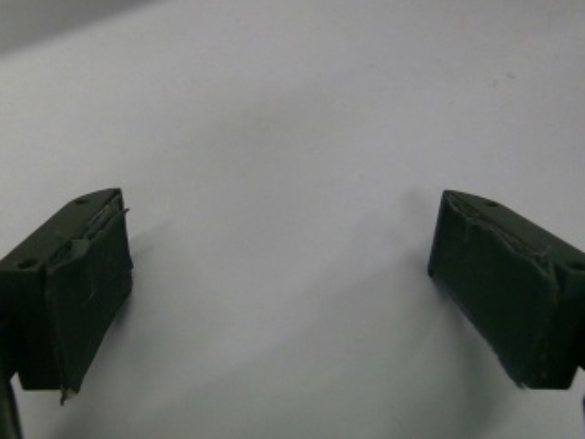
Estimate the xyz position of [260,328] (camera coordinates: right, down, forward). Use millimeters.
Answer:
(-8, 27, 100)

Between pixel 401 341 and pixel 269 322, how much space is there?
0.03 metres

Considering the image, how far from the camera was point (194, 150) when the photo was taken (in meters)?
0.12

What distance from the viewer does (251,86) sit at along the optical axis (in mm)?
134

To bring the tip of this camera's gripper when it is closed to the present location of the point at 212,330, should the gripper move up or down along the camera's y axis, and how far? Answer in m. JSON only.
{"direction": "down", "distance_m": 0.026}

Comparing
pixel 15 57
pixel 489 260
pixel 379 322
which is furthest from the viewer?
pixel 15 57

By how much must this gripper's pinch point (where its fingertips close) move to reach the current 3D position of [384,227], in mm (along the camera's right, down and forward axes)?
(26, 0, 4)

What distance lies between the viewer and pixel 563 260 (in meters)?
0.07

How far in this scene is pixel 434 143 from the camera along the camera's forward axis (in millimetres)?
131

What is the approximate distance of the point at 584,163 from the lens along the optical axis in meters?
0.13

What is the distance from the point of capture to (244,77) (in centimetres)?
13.6

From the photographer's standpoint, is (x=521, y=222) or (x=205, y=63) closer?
(x=521, y=222)

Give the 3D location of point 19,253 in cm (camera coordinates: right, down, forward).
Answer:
(-4.5, 0.6, 6.1)

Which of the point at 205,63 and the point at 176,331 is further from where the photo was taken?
the point at 205,63

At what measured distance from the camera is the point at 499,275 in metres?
0.08

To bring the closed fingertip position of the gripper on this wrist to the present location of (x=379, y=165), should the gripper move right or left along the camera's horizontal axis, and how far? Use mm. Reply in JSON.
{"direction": "right", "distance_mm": 27}

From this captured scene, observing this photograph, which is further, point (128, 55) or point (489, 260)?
point (128, 55)

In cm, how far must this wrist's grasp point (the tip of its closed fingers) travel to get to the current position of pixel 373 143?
4.0

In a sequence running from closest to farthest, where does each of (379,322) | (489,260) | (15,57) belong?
1. (489,260)
2. (379,322)
3. (15,57)

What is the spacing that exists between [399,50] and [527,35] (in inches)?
2.02

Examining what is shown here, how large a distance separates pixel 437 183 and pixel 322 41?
0.221 feet

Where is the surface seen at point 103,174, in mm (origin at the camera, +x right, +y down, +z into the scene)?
(-57, -13, 114)

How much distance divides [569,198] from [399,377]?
78 millimetres

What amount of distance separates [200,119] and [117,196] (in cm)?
5.0

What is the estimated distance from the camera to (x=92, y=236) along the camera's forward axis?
0.07 meters

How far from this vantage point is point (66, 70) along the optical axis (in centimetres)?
13.0

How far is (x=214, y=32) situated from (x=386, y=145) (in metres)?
0.08
